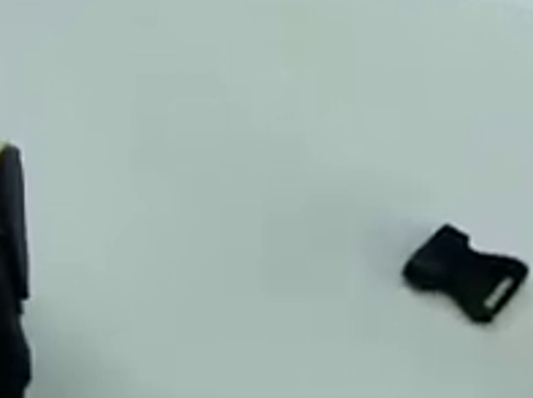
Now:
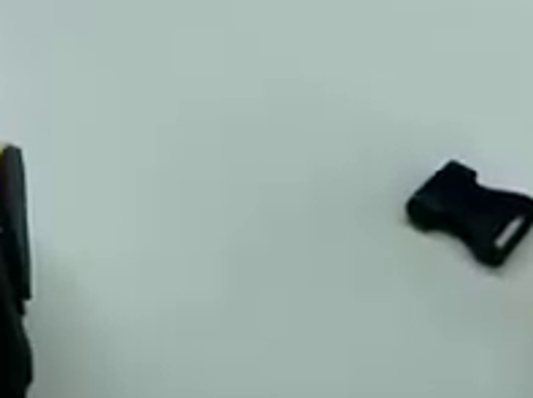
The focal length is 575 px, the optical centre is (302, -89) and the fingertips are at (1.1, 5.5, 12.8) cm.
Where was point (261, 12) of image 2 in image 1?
[260, 70]
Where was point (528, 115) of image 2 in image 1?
[519, 178]
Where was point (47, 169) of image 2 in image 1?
[44, 197]
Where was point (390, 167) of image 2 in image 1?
[385, 229]
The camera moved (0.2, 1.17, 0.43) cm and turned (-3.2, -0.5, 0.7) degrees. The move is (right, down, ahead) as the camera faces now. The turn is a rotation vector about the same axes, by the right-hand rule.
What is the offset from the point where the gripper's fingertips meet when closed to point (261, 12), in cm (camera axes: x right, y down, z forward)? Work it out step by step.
Match in image 1: (260, 70)
Lens distortion: too large to triangulate
Estimated depth ≈ 22.2 cm
Right of the camera = (x − centre x) × depth / focal length = (261 − 302) × 22.2 / 575 = -1.6 cm
Down from the camera = (y − centre y) × depth / focal length = (12 − (-89)) × 22.2 / 575 = 3.9 cm
From the fingertips = (right, down, depth) − fingertips = (-1.6, 3.9, 22.2) − (1.1, 5.5, 12.8) = (-2.7, -1.6, 9.4) cm
Is that point where the fingertips would close? no
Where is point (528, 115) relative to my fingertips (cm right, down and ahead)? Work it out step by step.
Match in image 1: (519, 178)
Lens distortion: too large to triangulate
Estimated depth ≈ 15.9 cm
Right of the camera ≈ 7.0 cm
Down from the camera ≈ 6.3 cm
From the fingertips = (right, down, depth) − fingertips = (7.0, 6.3, 15.9) − (1.1, 5.5, 12.8) = (5.9, 0.8, 3.1) cm
Is that point where the fingertips would close? no
